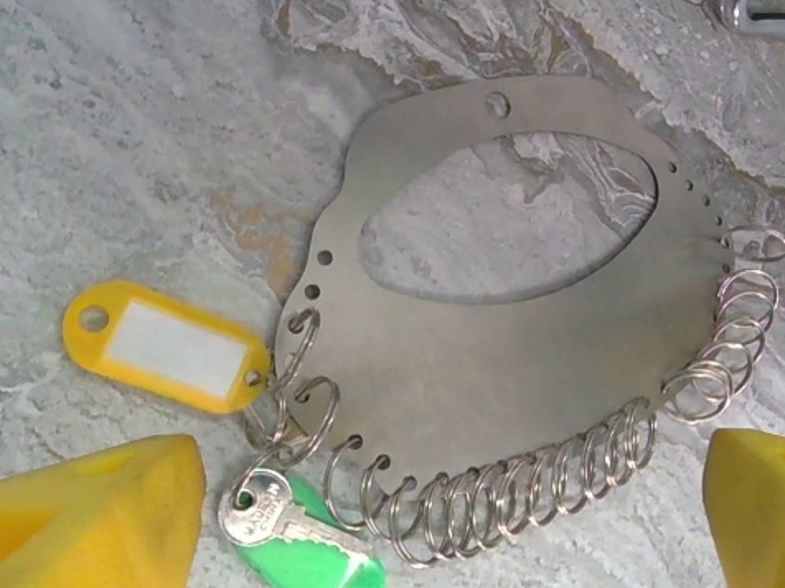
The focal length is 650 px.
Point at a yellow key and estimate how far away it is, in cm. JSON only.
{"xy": [131, 335], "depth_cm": 15.3}
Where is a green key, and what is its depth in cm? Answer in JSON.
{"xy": [277, 521], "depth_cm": 16.1}
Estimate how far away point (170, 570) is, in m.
0.084
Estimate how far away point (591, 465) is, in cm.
20.7
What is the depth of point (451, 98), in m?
0.200
